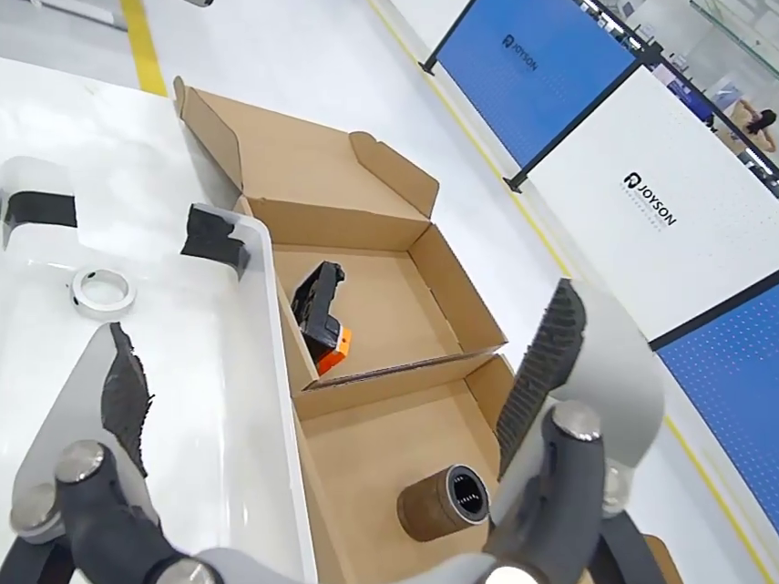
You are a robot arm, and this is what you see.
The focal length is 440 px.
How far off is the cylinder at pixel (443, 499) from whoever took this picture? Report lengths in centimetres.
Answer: 36.6
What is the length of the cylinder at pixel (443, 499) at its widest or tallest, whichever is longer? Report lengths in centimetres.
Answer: 8.3
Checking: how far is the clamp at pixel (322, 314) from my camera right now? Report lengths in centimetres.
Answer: 41.6
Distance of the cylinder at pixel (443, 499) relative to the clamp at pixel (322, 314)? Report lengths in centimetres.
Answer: 19.3
